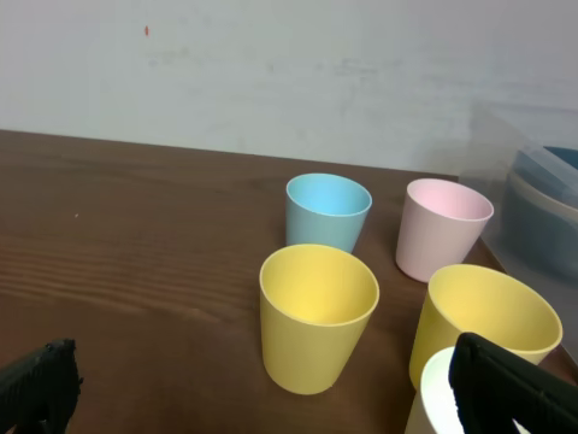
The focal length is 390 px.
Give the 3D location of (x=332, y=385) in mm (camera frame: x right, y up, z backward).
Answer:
(31, -120, -282)

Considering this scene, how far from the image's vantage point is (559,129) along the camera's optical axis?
19.95 inches

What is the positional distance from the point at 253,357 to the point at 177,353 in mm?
57

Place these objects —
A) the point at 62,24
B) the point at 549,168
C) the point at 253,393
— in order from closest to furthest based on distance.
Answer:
the point at 253,393 → the point at 549,168 → the point at 62,24

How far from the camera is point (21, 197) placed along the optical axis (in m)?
0.427

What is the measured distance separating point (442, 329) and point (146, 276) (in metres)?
0.247

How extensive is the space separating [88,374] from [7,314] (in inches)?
3.73

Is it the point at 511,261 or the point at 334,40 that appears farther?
the point at 334,40

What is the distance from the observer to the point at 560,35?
1.660 ft

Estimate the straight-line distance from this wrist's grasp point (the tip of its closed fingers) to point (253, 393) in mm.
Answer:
193

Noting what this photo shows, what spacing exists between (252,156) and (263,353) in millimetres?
375

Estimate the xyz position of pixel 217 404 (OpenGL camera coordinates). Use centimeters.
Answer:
(-4.8, -12.4, -25.5)

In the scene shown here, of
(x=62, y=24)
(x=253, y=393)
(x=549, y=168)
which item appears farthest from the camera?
(x=62, y=24)

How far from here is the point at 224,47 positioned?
51.5 centimetres

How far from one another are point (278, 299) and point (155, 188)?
27.3cm

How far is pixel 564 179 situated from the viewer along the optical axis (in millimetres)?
324

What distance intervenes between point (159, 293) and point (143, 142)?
336 mm

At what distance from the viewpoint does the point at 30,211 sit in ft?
1.336

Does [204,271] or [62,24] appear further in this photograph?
[62,24]

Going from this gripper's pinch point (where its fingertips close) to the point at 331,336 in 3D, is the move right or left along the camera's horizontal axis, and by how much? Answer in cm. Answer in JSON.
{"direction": "right", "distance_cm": 3.3}

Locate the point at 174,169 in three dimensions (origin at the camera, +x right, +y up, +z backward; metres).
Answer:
(-0.161, 0.066, -0.534)

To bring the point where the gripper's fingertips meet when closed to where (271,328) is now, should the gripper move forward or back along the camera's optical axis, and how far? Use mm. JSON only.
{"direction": "forward", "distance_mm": 151}

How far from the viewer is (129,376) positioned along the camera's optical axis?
0.262 metres

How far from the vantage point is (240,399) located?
26.1cm

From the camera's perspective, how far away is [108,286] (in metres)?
0.331

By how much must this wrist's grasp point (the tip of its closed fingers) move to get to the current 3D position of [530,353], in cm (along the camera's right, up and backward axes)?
(14.2, -4.2, -13.1)

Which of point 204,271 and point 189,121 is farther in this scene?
point 189,121
